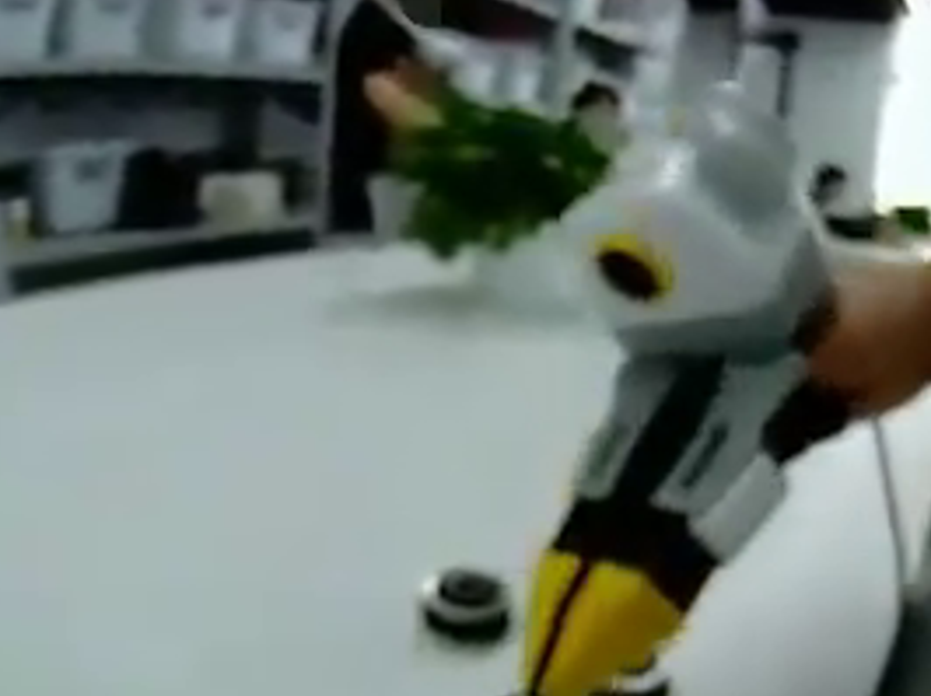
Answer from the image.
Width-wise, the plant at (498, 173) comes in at 234 millimetres.
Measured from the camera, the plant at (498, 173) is 900 millimetres away.
